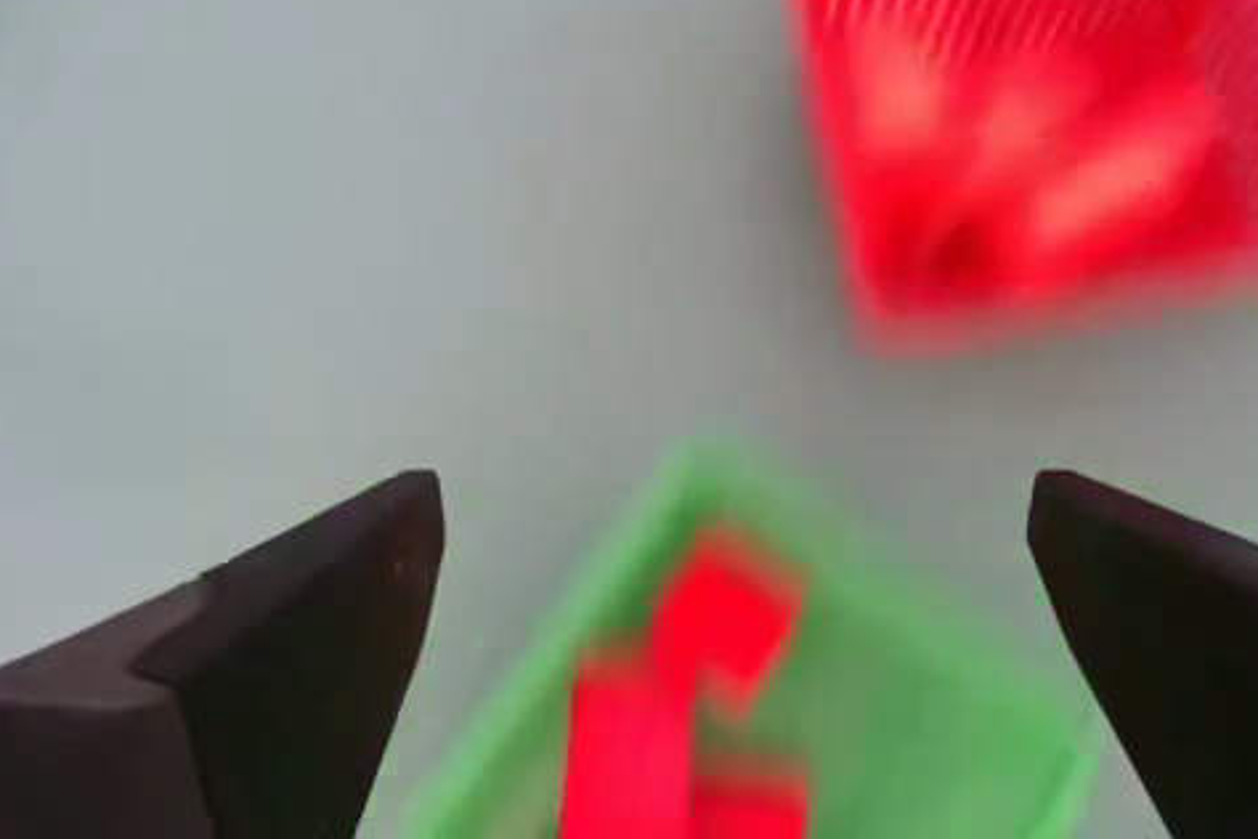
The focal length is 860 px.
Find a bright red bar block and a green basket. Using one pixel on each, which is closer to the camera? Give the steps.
Bright red bar block: at (725, 614), depth ~ 20.5 cm
Green basket: at (946, 747), depth ~ 23.0 cm
Depths: 20.5 < 23.0
Answer: bright red bar block
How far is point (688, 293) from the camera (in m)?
0.248
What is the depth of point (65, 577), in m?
0.234
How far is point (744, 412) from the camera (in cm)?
24.4
